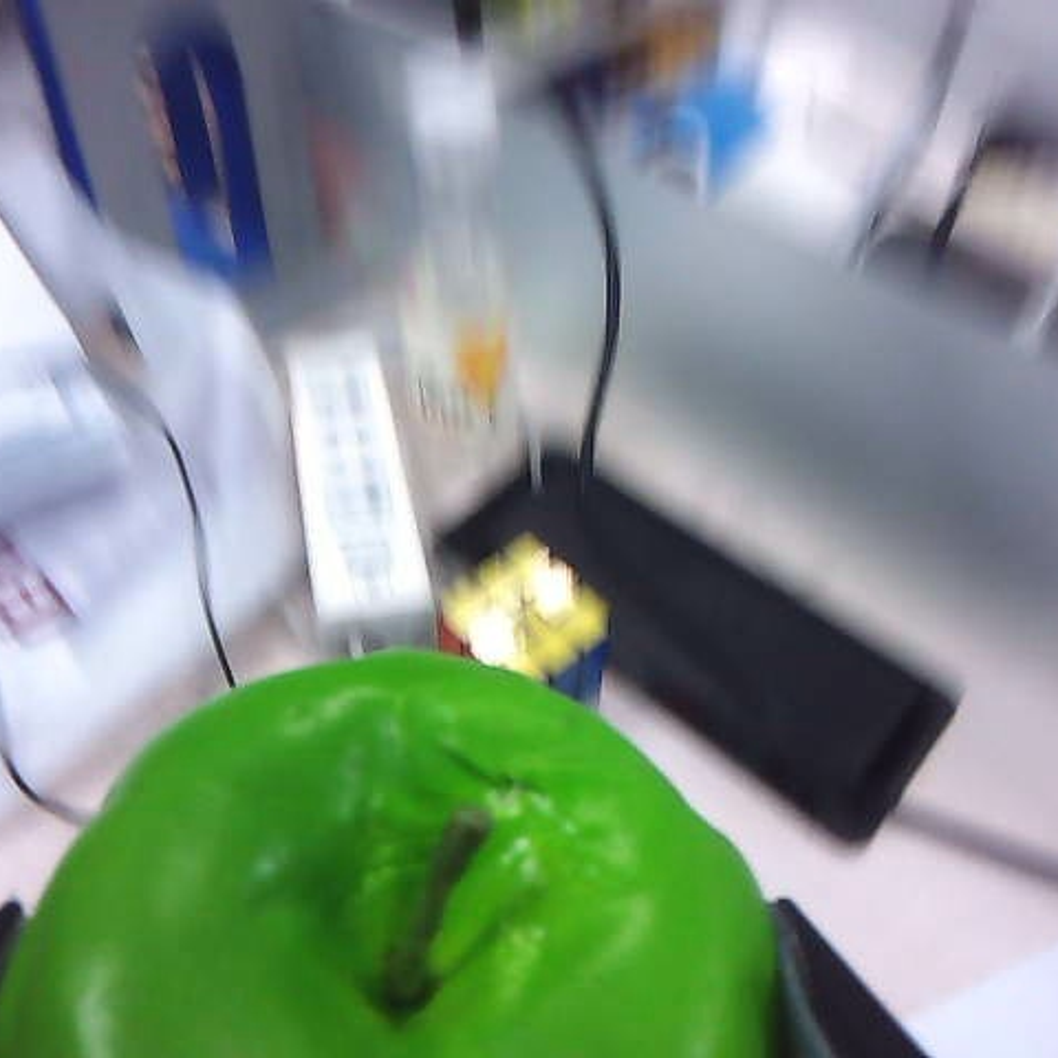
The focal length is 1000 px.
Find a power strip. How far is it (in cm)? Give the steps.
Pixel: (373, 596)
Opposite edges: (300, 500), (407, 484)
Size in the image = sqrt((407 - 300)^2 + (500 - 484)^2) = 108 px
Physical size: about 5.5 cm
Depth = focal length * physical size / size in the image = 1000 * 5.5 / 108 = 50.9 cm
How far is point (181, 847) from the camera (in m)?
0.087
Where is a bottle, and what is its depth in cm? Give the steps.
Pixel: (457, 292)
Opposite edges: (447, 51), (456, 430)
Size in the image = sqrt((456 - 447)^2 + (430 - 51)^2) = 379 px
Physical size: about 20.3 cm
Depth = focal length * physical size / size in the image = 1000 * 20.3 / 379 = 53.6 cm
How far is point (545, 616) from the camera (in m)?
0.450
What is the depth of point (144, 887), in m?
0.084
